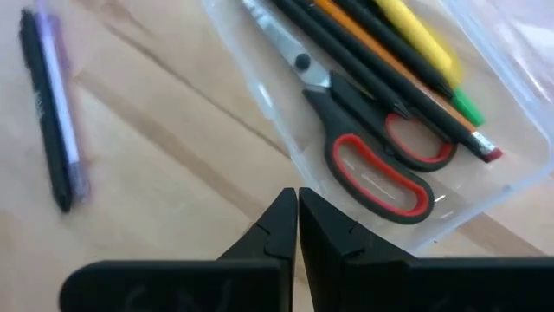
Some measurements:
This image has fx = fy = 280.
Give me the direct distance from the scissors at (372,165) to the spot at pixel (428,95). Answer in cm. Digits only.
5.4
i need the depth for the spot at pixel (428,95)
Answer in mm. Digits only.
170
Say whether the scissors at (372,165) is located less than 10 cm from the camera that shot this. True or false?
false
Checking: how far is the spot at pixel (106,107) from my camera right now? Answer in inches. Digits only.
7.3
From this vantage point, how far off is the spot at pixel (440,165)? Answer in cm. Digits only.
17.0
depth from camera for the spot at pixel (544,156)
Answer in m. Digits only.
0.176
